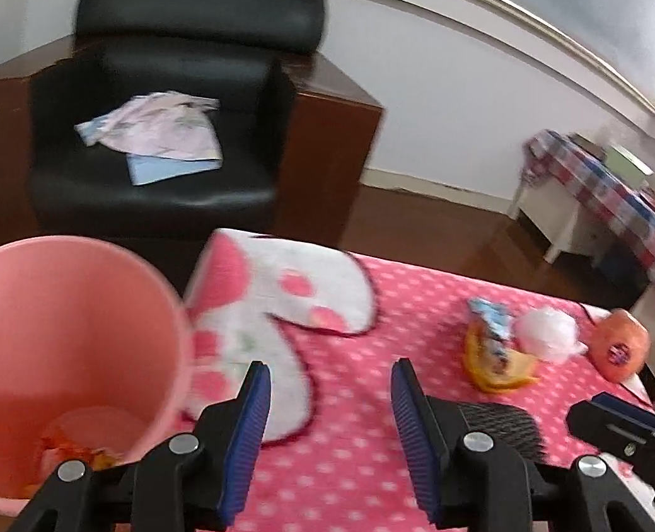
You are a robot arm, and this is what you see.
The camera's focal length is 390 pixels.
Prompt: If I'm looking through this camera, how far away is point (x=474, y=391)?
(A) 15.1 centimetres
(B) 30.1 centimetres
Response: (B) 30.1 centimetres

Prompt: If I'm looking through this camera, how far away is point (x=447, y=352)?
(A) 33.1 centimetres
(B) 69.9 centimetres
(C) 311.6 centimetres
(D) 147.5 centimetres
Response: (A) 33.1 centimetres

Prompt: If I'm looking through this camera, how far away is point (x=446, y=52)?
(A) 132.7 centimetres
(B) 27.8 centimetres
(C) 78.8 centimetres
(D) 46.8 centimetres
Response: (A) 132.7 centimetres

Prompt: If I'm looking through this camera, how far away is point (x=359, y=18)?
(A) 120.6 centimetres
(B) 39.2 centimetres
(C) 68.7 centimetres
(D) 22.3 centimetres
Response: (A) 120.6 centimetres

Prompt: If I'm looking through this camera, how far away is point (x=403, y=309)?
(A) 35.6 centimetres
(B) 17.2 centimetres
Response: (A) 35.6 centimetres

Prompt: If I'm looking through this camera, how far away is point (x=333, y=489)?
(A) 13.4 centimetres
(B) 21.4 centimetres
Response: (B) 21.4 centimetres

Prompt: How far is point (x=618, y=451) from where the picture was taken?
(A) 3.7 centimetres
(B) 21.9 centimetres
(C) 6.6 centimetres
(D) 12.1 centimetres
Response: (D) 12.1 centimetres

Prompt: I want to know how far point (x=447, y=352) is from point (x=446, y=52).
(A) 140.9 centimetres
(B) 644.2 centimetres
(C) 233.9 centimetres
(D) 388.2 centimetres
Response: (A) 140.9 centimetres

